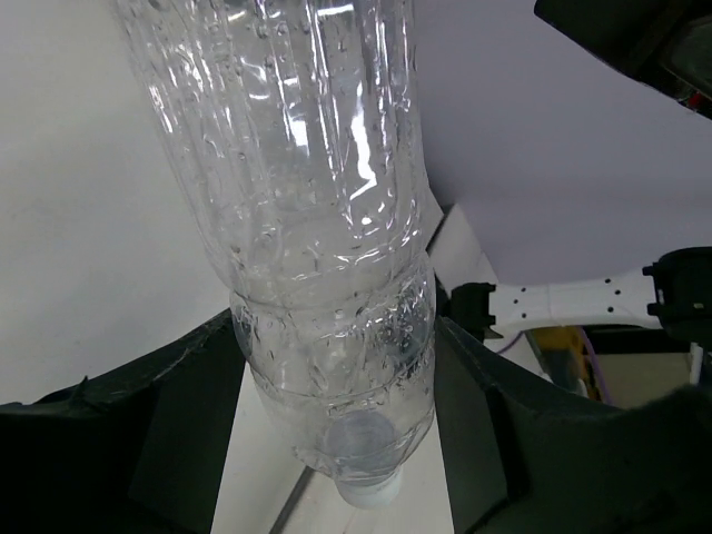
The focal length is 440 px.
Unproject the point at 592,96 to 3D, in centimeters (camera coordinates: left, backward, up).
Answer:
(-36.0, -65.8, 26.6)

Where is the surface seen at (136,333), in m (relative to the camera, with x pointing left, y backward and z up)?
(0.198, -0.391, -0.056)

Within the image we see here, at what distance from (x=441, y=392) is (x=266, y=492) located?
40.9cm

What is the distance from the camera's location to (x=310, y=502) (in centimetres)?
50.2

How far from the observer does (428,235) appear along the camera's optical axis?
2.636ft

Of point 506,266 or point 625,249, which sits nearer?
point 625,249

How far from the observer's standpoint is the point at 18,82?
351 mm

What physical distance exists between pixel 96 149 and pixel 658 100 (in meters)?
0.726

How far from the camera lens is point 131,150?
16.23 inches

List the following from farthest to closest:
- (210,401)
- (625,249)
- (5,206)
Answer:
(625,249)
(5,206)
(210,401)

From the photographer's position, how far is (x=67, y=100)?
37.7 centimetres

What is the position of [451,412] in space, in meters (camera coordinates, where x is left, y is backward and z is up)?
(-0.026, -0.118, -0.038)

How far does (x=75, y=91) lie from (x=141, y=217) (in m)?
0.121

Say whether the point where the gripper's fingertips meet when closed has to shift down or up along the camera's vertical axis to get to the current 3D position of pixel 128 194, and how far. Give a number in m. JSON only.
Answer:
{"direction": "up", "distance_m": 0.088}

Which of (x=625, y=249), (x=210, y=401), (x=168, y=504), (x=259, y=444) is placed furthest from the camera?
(x=625, y=249)

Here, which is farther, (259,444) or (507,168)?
(507,168)

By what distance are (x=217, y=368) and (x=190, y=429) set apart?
0.065 ft

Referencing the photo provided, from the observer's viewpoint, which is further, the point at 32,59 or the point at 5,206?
the point at 32,59

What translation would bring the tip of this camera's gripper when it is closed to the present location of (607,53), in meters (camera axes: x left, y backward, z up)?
(-0.141, -0.082, 0.133)

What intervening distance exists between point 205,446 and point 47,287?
32.0 cm

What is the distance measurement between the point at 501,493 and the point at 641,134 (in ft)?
2.489

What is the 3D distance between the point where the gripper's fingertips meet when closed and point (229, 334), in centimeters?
3.8

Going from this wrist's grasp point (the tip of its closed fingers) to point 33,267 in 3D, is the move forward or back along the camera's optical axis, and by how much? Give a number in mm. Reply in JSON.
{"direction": "forward", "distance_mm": 191}

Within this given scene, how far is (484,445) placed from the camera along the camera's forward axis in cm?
8.9

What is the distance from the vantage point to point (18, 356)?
1.063 feet

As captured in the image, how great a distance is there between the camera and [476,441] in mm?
94

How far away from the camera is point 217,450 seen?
0.115 m
